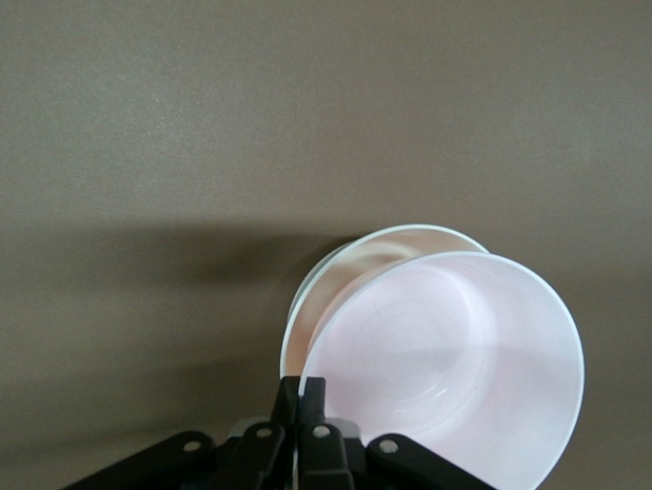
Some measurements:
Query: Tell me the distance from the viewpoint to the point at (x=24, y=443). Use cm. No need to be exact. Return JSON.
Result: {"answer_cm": 18}
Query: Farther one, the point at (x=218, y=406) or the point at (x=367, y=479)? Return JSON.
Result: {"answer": "point at (x=218, y=406)"}
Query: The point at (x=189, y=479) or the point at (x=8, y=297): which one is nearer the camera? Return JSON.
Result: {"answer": "point at (x=189, y=479)"}
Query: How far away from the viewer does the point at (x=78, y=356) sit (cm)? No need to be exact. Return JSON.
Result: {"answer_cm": 18}
